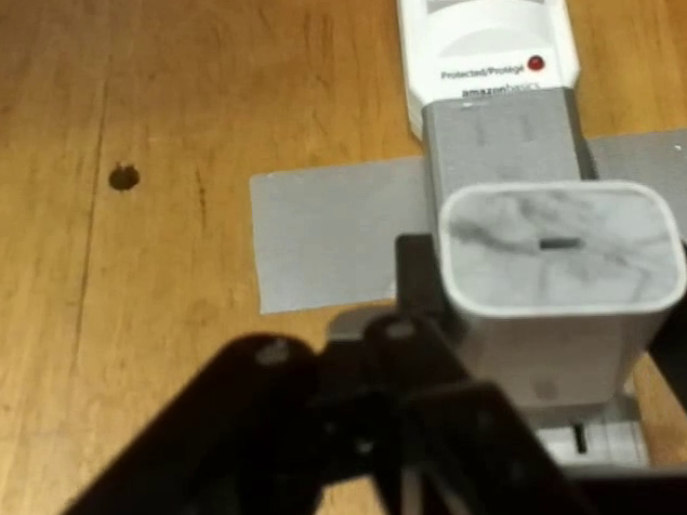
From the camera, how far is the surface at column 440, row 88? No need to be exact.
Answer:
about 23 centimetres
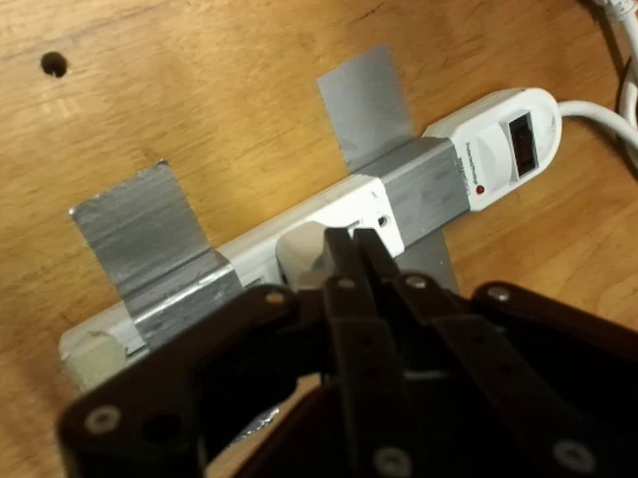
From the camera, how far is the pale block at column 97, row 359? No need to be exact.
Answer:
about 19 centimetres
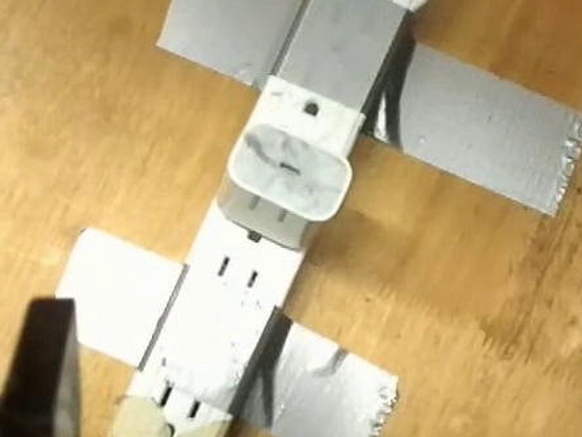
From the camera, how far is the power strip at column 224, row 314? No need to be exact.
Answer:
about 38 centimetres
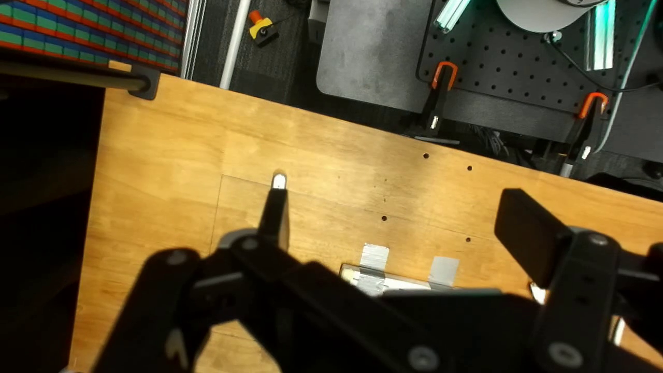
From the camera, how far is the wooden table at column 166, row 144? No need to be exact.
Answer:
about 66 centimetres
